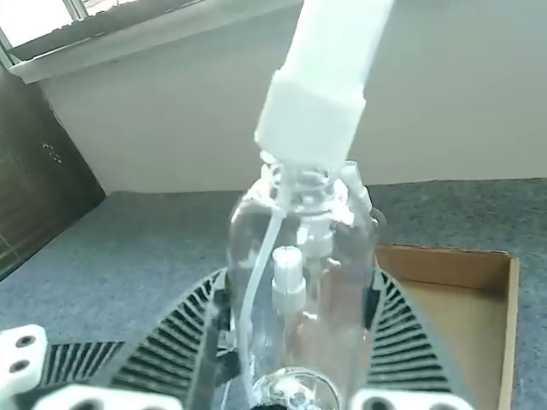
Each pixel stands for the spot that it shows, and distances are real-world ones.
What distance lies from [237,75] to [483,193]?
0.328 metres

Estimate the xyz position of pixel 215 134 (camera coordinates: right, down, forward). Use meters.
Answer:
(-0.101, -0.106, 0.574)

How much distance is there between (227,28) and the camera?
1.514 ft

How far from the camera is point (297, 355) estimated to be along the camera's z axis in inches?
4.84

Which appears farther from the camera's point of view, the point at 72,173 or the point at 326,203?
the point at 72,173

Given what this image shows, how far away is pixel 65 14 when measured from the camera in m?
0.588

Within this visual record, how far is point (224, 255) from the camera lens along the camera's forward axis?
18.99 inches

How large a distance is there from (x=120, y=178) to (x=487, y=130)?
2.031ft

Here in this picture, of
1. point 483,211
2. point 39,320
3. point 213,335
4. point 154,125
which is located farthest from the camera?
point 154,125

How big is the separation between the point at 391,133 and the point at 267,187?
0.392 m

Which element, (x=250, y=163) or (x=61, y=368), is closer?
(x=61, y=368)

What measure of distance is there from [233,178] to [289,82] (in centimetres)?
53.0

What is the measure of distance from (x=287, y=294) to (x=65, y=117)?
0.720 meters

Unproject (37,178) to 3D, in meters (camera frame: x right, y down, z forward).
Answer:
(-0.430, -0.046, 0.675)

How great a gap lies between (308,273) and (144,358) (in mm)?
47

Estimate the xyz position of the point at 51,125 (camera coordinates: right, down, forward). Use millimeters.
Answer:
(-410, -142, 684)

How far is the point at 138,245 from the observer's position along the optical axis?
57.5 centimetres

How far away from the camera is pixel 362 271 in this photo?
0.113m

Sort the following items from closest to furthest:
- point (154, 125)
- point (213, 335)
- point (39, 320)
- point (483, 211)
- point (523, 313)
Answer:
point (213, 335) → point (523, 313) → point (483, 211) → point (39, 320) → point (154, 125)

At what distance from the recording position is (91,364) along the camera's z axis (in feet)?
0.381

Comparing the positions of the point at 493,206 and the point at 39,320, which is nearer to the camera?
the point at 493,206

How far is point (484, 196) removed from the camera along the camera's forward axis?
0.428m

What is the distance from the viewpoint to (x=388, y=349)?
0.296 feet
